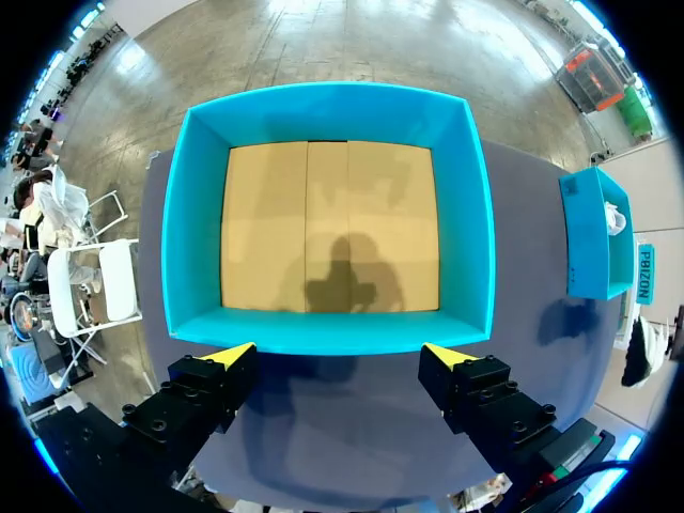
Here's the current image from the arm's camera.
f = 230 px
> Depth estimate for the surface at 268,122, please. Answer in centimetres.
27.2
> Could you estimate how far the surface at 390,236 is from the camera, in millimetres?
339
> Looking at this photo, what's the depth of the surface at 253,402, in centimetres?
34.2
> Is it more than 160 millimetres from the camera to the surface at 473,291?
yes
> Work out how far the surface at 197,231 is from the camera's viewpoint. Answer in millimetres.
268
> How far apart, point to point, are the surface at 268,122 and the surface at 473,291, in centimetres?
35.9
